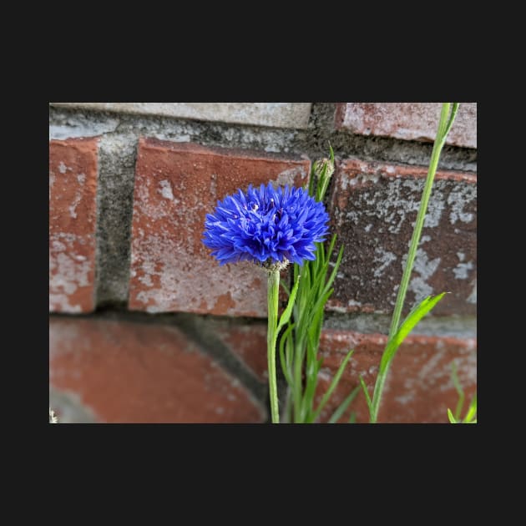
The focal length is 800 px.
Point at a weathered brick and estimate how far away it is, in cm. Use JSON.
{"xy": [214, 110], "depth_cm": 25.8}
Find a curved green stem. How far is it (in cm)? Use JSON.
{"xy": [415, 243], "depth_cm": 24.5}
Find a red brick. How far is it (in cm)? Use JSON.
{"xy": [143, 374], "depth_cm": 29.8}
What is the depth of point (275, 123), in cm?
26.0
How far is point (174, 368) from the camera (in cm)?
29.7
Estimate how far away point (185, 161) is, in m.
0.258
